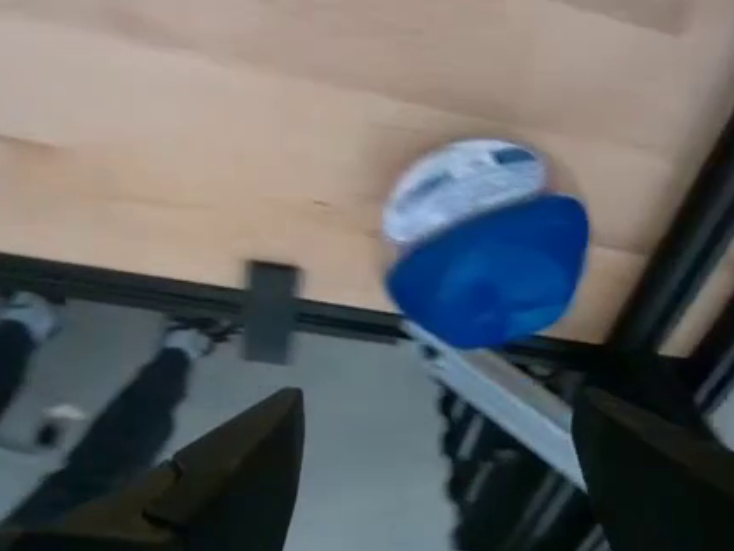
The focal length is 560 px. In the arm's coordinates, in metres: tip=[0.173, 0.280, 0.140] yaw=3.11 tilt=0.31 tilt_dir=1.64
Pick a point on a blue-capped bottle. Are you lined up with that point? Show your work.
Blue-capped bottle: pixel (486, 259)
Going straight down, the gripper lands at: (406, 130)
Error right in the picture ≈ 0.020 m
Error up in the picture ≈ -0.009 m
Picture right, in the arm's axes = (cos(yaw), sin(yaw)) = (cos(3.11), sin(3.11)) = (-1.000, 0.032)
Picture up, in the arm's axes = (-sin(yaw), cos(yaw)) = (-0.032, -1.000)
Move = error right · picture right + error up · picture up = 0.020 · (-1.000, 0.032) + (-0.009) · (-0.032, -1.000) = (-0.020, 0.010) m
New position = tip + move = (0.173, 0.280) + (-0.020, 0.010) = (0.153, 0.290) m
Length of the move = √((-0.020)² + 0.010²) = 0.022 m
Lined up (within 0.02 m)? 0.022 ≥ 0.02, so no
